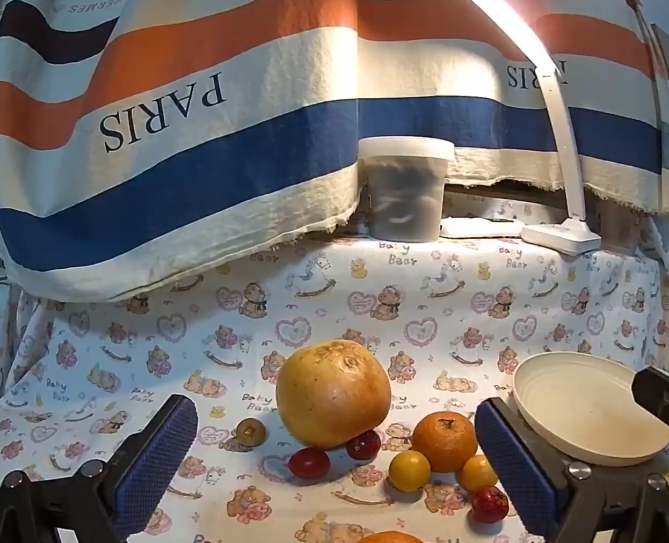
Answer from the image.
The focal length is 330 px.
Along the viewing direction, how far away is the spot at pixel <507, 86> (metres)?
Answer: About 0.367 metres.
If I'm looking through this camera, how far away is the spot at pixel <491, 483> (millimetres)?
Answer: About 166 millimetres.
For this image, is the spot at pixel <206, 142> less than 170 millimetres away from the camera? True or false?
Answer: False.
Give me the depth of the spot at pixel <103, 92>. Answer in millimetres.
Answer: About 206 millimetres.
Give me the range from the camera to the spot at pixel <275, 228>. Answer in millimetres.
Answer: About 270 millimetres.
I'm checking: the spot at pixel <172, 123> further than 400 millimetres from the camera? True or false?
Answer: False.
